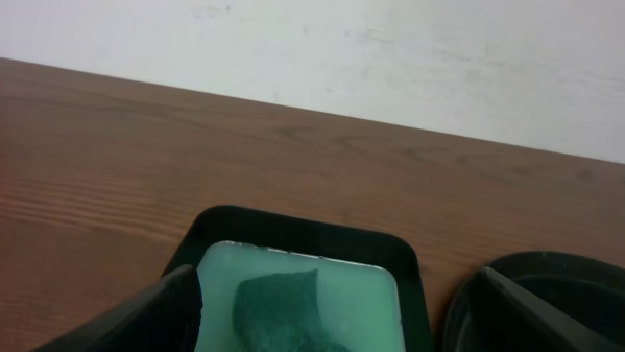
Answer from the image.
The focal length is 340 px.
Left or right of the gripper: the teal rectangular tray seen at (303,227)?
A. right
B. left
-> B.
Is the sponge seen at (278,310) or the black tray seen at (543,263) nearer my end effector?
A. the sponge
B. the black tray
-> A.
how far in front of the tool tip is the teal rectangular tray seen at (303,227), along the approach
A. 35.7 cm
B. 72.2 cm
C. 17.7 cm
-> C.
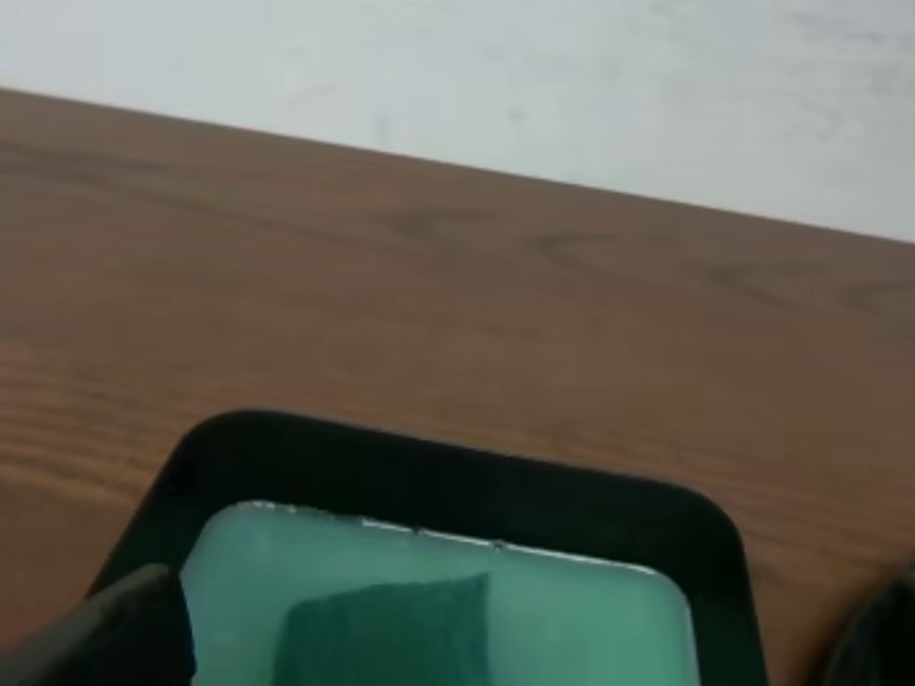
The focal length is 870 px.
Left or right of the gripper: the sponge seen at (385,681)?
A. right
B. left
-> B.
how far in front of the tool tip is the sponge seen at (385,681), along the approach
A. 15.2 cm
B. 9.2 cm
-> B.
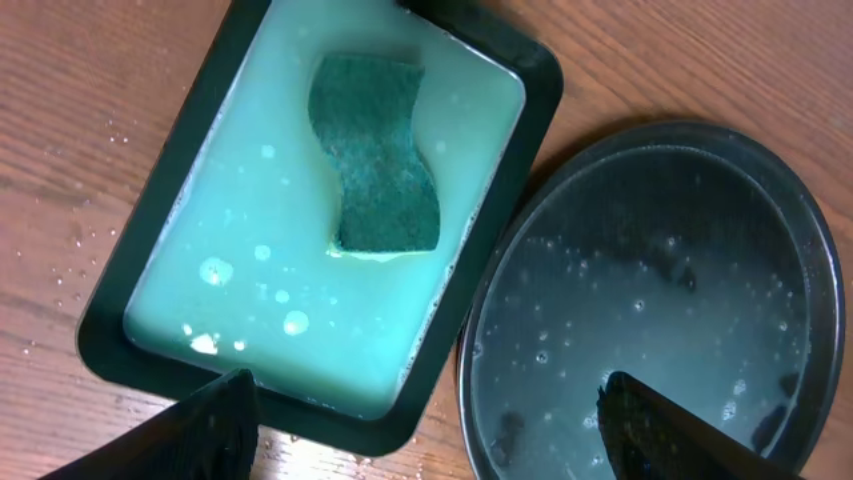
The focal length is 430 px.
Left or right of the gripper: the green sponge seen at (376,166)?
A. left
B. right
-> A.
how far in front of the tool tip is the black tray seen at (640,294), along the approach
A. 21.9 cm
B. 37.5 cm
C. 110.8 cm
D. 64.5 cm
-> A.
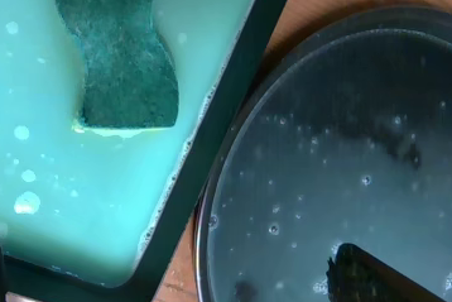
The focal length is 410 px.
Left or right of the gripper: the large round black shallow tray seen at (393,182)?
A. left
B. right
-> B.
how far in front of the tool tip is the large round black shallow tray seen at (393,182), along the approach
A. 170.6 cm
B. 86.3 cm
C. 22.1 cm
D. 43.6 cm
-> C.
